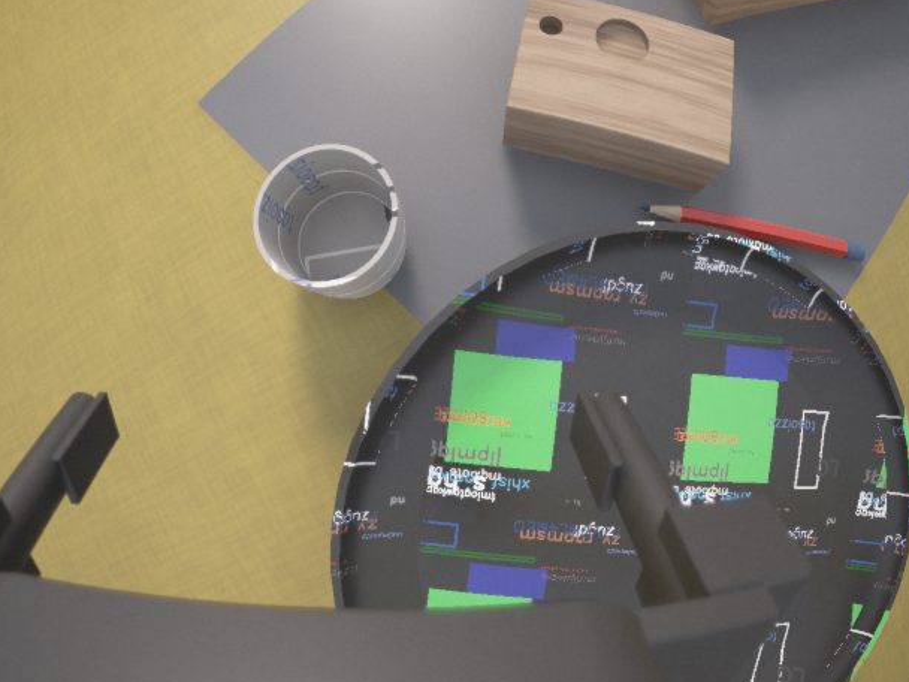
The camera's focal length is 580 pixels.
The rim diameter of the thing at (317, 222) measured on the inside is 2 inches.
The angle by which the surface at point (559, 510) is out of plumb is 90°.
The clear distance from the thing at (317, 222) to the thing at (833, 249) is 4 inches.
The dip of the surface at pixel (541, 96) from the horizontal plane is 0°.
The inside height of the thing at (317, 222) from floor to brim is 2 inches.
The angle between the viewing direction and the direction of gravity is 4°.
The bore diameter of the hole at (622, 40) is 1 inch.
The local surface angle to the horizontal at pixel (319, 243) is 0°.
